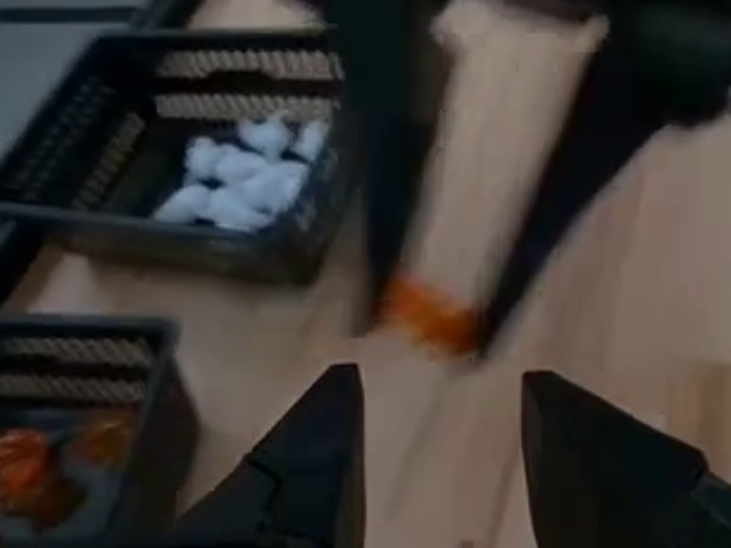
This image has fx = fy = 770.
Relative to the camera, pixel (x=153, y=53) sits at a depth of 369 mm.
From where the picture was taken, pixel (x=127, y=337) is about 264 mm away.
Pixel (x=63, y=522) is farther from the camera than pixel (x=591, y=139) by 130 mm.
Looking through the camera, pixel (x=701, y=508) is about 67 mm away.
